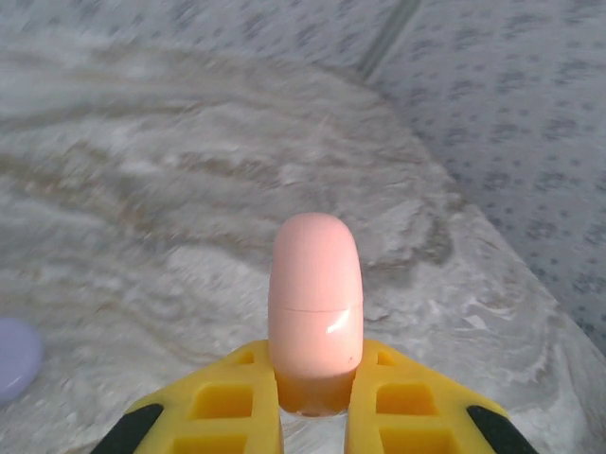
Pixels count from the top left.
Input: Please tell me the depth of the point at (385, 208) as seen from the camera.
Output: around 20.0 in
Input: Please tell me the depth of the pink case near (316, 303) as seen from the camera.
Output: around 2.8 in
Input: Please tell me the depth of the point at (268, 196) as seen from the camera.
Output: around 16.1 in
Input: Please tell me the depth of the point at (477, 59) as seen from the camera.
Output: around 25.6 in
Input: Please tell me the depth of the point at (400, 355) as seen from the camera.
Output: around 3.0 in
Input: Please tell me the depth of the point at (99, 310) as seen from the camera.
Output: around 10.1 in
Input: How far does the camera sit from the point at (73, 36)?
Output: around 15.9 in
